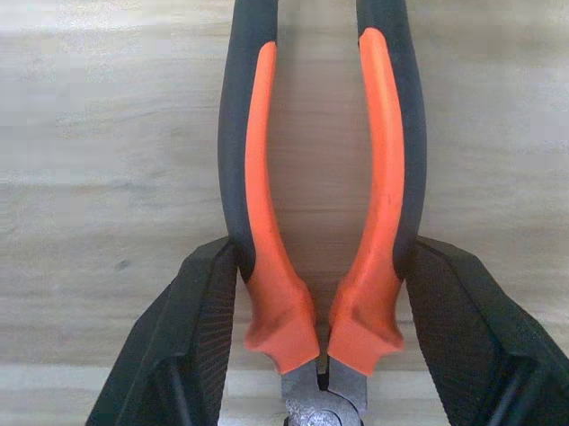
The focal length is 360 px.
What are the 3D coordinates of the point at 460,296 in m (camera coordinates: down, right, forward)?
(0.016, 0.034, 0.069)

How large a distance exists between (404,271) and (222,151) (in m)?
0.054

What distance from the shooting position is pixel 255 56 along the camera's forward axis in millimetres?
86

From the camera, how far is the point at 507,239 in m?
0.103

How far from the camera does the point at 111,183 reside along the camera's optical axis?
10.9 centimetres

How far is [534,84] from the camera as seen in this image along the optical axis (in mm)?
104

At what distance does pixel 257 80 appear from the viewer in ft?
0.284

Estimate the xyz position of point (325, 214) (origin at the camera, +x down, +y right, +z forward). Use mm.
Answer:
(0, 12, 102)

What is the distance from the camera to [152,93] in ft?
0.355

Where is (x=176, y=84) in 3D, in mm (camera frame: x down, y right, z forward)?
(-40, -33, 108)

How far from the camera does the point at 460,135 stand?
0.339 ft

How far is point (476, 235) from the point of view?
0.103 metres

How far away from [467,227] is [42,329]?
0.133 m

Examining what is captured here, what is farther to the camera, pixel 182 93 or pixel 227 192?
pixel 182 93

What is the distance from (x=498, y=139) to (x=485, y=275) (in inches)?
2.04

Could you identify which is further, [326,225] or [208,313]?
[326,225]

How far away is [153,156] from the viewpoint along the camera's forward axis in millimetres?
108

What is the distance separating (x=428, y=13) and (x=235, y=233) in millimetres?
85

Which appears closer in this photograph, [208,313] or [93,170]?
[208,313]
